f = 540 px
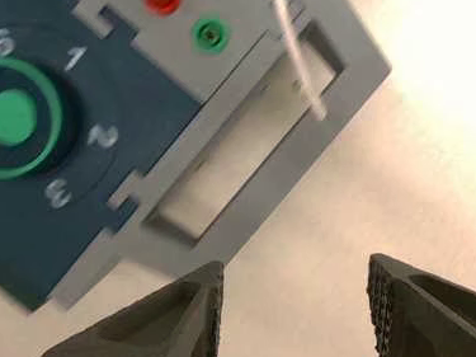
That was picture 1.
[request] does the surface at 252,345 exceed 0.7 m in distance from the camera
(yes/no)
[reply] no
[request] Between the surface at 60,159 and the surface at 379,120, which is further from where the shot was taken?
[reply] the surface at 379,120
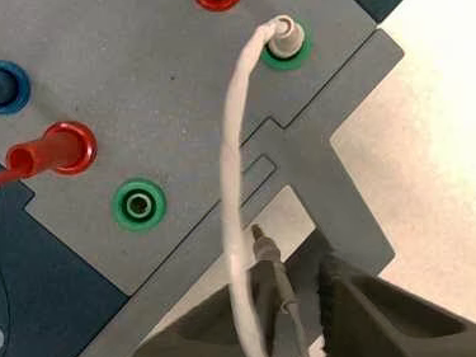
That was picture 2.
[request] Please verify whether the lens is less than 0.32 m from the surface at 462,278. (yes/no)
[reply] yes
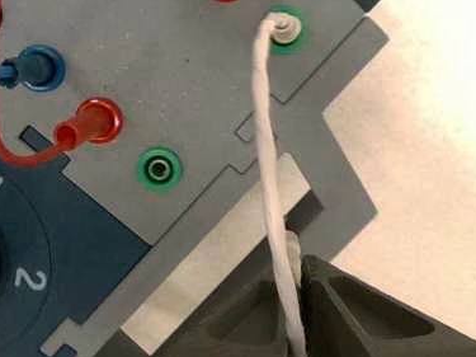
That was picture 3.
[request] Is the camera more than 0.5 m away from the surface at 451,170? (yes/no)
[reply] no
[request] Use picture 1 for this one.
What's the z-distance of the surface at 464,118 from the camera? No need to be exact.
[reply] roughly 0.29 m
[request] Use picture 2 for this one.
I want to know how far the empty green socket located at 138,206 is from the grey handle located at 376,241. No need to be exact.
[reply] roughly 0.07 m
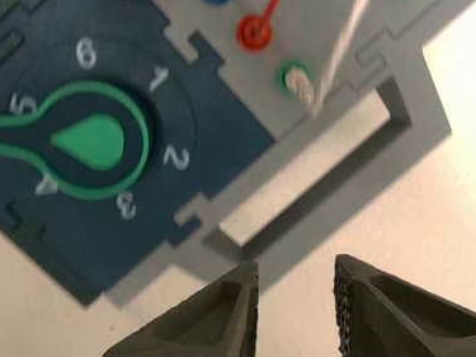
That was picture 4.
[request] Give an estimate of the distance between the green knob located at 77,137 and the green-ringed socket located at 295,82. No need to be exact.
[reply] roughly 0.09 m
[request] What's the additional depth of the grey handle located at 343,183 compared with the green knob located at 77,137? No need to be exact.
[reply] roughly 0.03 m
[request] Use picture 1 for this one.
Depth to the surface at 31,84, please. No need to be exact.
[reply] roughly 0.19 m
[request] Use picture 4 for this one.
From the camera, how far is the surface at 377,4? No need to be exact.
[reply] roughly 0.21 m
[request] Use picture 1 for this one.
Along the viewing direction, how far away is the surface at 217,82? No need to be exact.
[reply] roughly 0.21 m
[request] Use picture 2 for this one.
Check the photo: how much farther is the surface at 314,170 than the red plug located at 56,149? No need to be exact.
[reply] roughly 0.02 m
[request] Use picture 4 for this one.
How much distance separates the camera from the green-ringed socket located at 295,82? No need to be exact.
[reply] roughly 0.21 m
